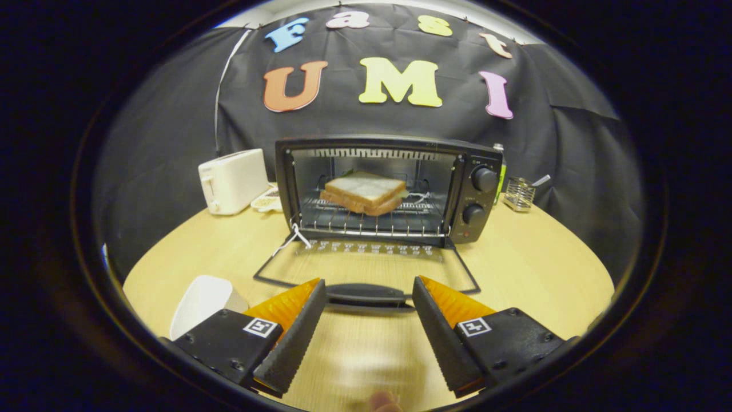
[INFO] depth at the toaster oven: 0.28 m
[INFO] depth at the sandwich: 0.27 m
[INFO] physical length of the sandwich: 0.12 m
